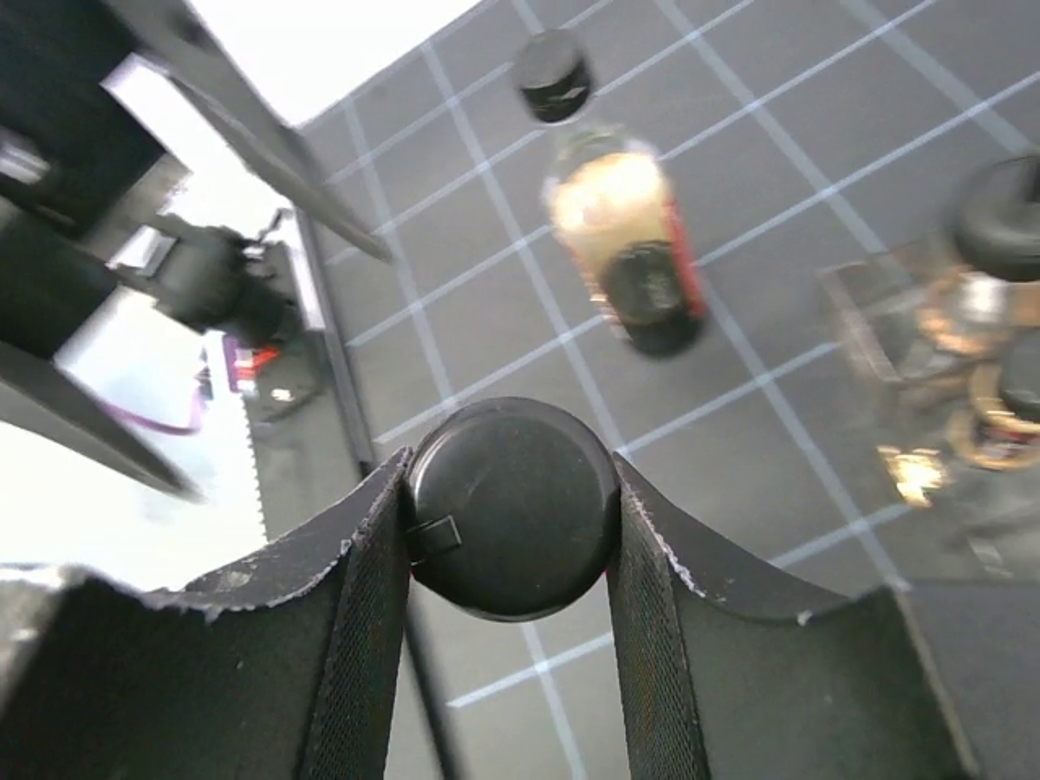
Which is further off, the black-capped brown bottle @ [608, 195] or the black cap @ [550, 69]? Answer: the black-capped brown bottle
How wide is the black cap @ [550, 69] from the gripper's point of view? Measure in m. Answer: about 0.029 m
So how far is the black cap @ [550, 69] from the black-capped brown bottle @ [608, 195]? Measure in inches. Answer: about 3.0 in
